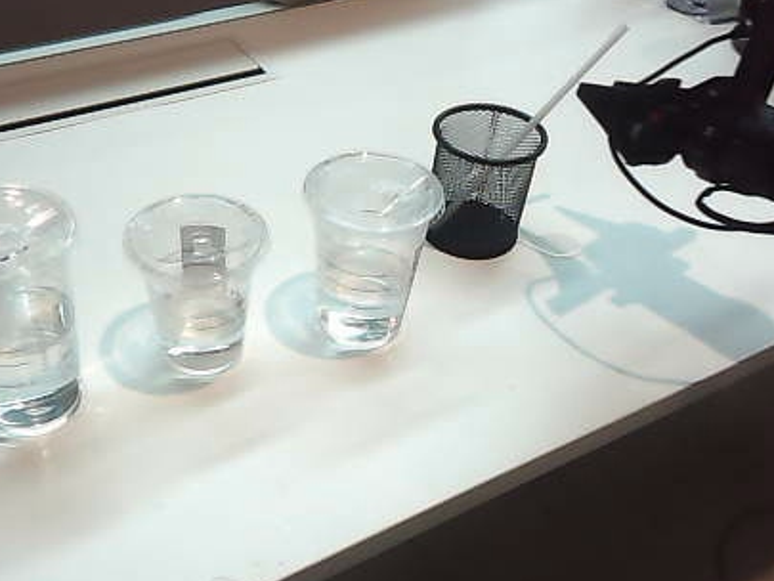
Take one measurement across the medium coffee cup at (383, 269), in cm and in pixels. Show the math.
True size ≈ 14.0 cm
Edges: (368, 151), (392, 339)
Size in pixels = √((392 - 368)² + (339 - 151)²) = 190 px
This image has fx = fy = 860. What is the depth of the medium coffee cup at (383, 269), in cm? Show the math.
Depth = focal length · true size / size in pixels = 860 · 14.0 / 190 = 63.4 cm
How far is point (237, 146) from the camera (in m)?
0.860
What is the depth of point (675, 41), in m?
1.068
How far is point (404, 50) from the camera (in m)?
1.027
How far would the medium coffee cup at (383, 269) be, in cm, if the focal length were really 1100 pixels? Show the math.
Depth = focal length · true size / size in pixels = 1100 · 14.0 / 190 = 81.1 cm
